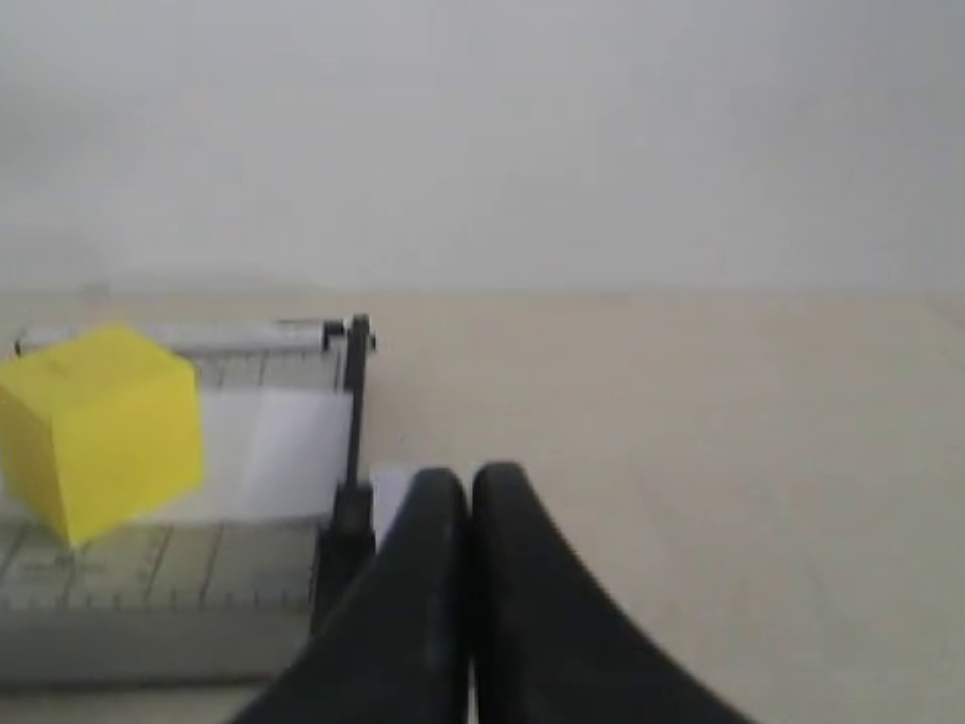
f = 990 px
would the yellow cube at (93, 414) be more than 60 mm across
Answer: yes
